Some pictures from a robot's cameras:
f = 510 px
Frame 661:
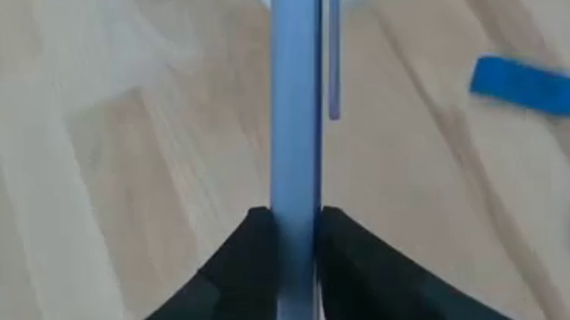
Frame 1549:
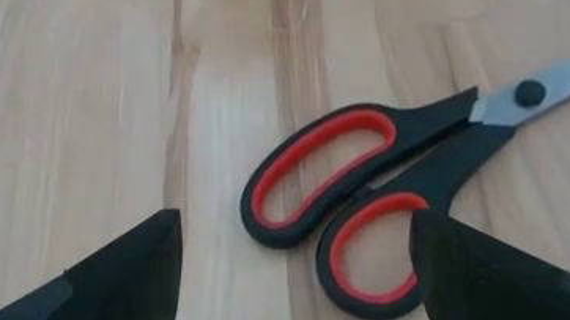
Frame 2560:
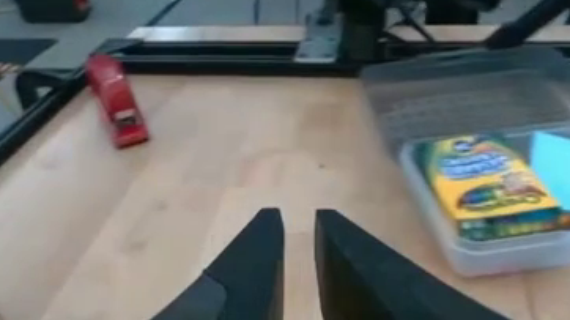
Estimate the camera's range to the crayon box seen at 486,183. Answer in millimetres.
381
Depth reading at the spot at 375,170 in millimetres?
474
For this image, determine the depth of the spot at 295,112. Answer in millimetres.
572
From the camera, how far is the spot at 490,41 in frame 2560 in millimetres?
593
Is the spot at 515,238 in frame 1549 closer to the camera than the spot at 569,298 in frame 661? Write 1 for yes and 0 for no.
1
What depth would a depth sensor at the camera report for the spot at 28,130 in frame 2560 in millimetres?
562
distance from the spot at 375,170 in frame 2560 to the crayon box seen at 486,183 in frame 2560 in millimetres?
114
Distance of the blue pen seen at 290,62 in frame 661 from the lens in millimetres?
99
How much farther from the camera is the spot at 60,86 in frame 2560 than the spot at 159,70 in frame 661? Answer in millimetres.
331
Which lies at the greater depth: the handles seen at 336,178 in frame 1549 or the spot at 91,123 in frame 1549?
spot at 91,123 in frame 1549
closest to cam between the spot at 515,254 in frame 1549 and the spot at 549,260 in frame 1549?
spot at 515,254 in frame 1549
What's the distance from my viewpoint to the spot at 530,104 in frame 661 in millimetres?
259
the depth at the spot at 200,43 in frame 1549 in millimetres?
232
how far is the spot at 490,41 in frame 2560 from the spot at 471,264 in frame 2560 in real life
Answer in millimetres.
332
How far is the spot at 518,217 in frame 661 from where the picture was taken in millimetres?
253
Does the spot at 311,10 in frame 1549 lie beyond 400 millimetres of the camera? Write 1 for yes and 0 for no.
0
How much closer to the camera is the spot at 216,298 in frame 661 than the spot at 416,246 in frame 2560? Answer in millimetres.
326
